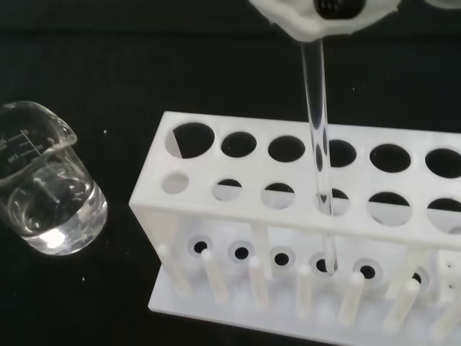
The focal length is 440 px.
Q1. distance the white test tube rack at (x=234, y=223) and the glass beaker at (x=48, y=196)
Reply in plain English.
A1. Just about 13.2 centimetres.

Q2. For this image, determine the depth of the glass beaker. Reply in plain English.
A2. Its depth is about 30.9 centimetres.

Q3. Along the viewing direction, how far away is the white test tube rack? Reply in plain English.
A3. 32.4 centimetres or so.

